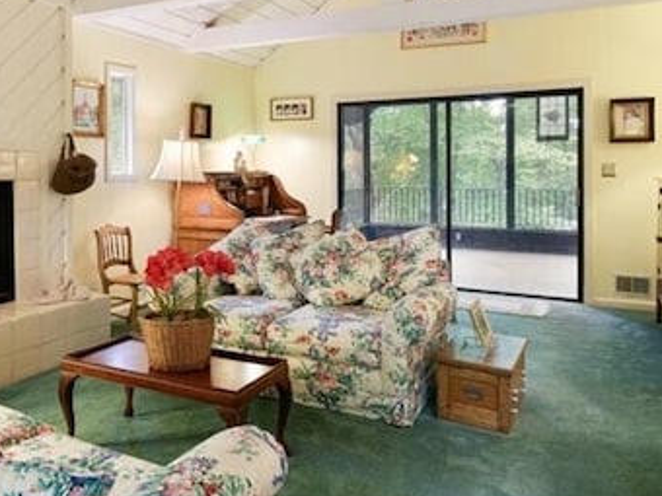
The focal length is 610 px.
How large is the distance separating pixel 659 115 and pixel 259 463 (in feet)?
17.8

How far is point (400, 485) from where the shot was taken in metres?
2.63

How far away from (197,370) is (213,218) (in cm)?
333

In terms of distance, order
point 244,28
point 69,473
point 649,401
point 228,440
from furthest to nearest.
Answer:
point 244,28 > point 649,401 > point 228,440 > point 69,473

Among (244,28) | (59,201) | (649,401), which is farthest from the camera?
(244,28)

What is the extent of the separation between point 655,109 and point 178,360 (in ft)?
16.2

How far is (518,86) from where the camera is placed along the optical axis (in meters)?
6.04

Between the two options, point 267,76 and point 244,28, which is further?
point 267,76

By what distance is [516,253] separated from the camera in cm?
661

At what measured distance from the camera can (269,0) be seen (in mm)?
5932

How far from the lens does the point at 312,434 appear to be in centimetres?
304

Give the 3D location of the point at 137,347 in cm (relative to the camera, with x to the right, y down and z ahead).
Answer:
(-95, 48, 294)

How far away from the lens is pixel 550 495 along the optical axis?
263 centimetres

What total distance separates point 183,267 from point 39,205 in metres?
2.28

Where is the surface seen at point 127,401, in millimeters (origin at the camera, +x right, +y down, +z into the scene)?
(-1078, 799, 3194)

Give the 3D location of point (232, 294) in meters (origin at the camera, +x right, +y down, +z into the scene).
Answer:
(-0.66, 0.29, 3.98)

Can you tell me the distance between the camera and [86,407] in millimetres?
3266

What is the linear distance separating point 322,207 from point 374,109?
1244mm

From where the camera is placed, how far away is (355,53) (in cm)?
659

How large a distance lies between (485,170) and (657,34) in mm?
1862

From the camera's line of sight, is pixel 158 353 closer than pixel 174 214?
Yes

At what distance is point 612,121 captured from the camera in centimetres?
580

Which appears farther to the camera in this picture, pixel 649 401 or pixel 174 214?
pixel 174 214
